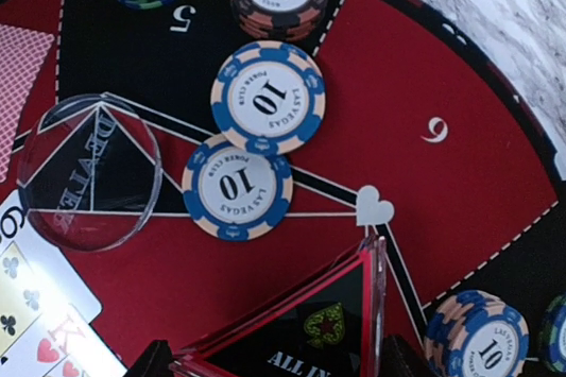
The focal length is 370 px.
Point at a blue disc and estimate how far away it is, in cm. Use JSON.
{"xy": [236, 189], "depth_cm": 13.0}
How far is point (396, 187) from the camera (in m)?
0.136
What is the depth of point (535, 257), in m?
0.134
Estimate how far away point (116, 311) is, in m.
0.124
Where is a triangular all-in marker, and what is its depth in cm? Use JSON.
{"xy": [299, 359], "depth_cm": 9.2}
